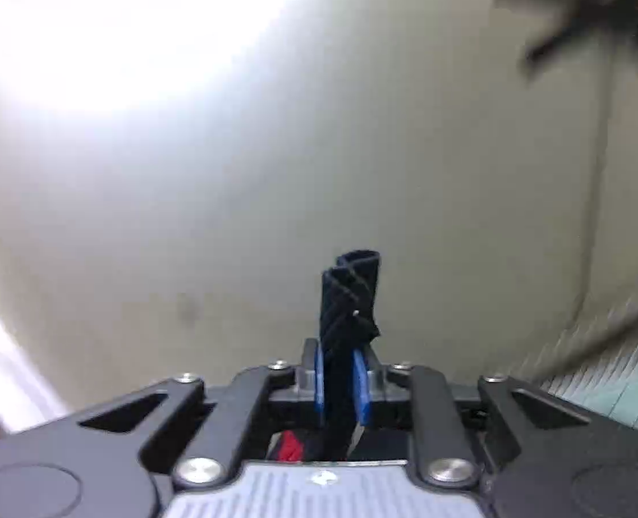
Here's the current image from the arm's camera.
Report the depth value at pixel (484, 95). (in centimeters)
It's 27.4 centimeters away.
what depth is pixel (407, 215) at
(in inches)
It's 13.5 inches away.
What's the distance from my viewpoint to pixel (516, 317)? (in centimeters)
Approximately 35.2 centimeters.
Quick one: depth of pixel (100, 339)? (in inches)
Around 23.3 inches.
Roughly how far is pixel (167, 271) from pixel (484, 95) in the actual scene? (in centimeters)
Looks like 37.4 centimeters.
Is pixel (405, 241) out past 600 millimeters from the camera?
No.
